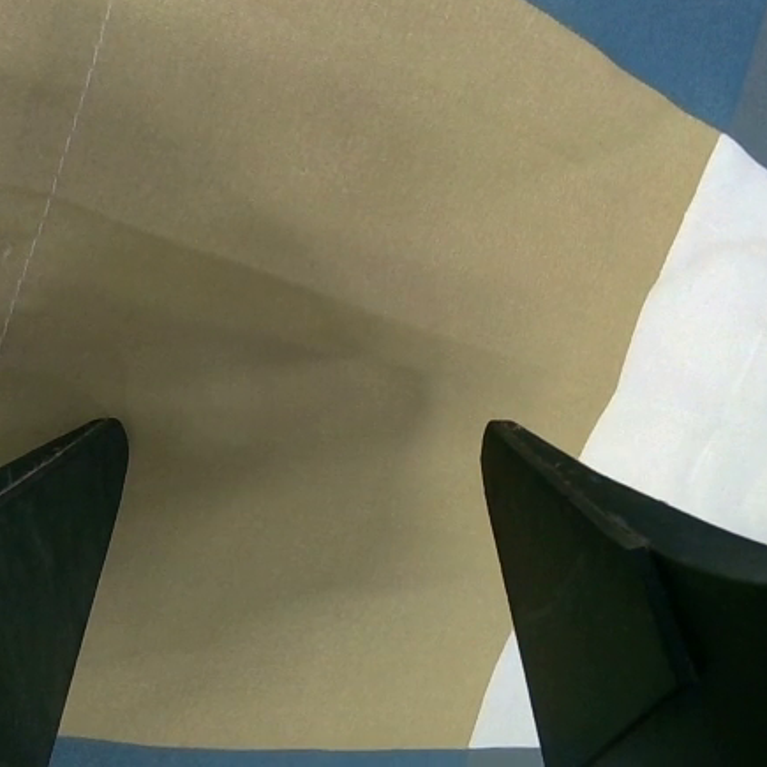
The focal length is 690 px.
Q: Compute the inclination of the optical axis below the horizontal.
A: 57 deg
